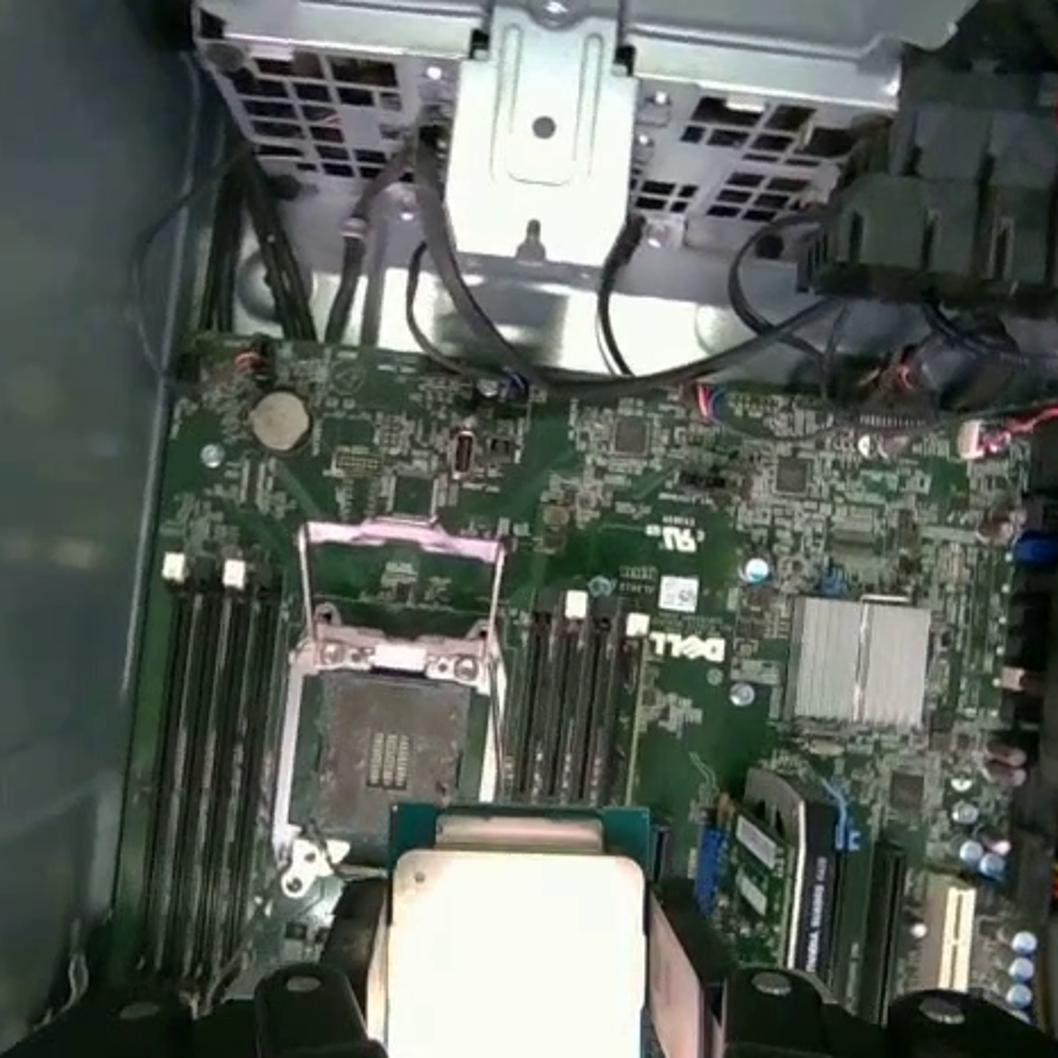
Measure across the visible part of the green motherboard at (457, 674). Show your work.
True size ≈ 30.4 cm
Edges: (140, 662), (1000, 696)
Apparent size = √((1000 − 140)² + (696 − 662)²) = 861 px
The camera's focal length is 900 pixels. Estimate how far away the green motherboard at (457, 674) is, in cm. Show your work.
Depth = focal length × true size ÷ apparent size = 900 × 30.4 ÷ 861 = 31.8 cm
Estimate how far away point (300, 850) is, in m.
0.312
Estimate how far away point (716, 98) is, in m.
0.247
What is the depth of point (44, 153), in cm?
20.6
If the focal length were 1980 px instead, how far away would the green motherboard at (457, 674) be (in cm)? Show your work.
Depth = focal length × true size ÷ apparent size = 1980 × 30.4 ÷ 861 = 69.9 cm
